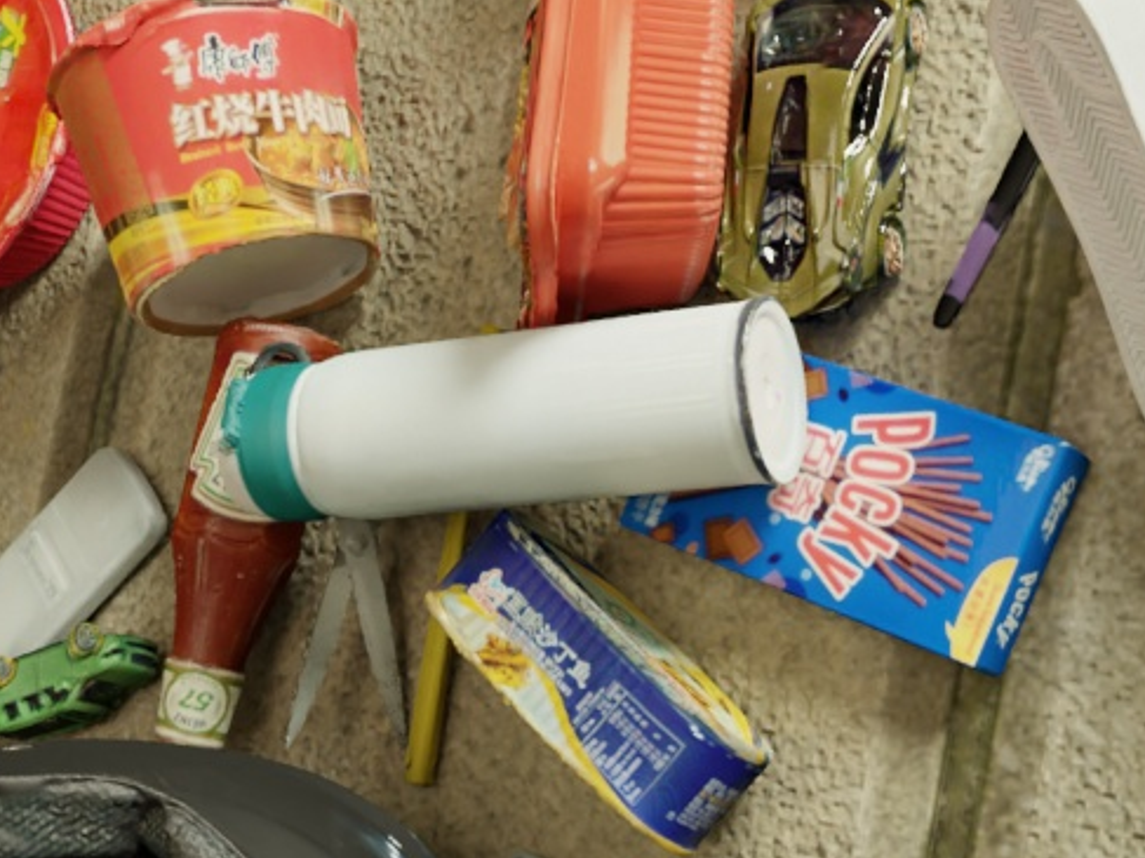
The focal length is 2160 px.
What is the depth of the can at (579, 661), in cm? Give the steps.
Edges: (457, 557), (733, 806)
Real size across the line of sight ≈ 13.8 cm
Size in the image = √((733 - 457)² + (806 - 557)²) = 372 px
Distance = focal length · real size / size in the image = 2160 · 13.8 / 372 = 80.1 cm
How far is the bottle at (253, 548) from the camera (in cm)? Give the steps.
Edges: (289, 325), (185, 744)
Real size across the line of sight ≈ 18.4 cm
Size in the image = √((289 - 185)² + (744 - 325)²) = 432 px
Distance = focal length · real size / size in the image = 2160 · 18.4 / 432 = 92.0 cm
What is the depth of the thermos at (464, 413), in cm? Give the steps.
Edges: (200, 449), (805, 394)
Real size across the line of sight ≈ 22.7 cm
Size in the image = √((805 - 200)² + (449 - 394)²) = 607 px
Distance = focal length · real size / size in the image = 2160 · 22.7 / 607 = 80.8 cm
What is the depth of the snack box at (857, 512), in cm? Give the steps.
Edges: (623, 505), (1008, 662)
Real size across the line of sight ≈ 15.1 cm
Size in the image = √((1008 - 623)² + (662 - 505)²) = 416 px
Distance = focal length · real size / size in the image = 2160 · 15.1 / 416 = 78.4 cm
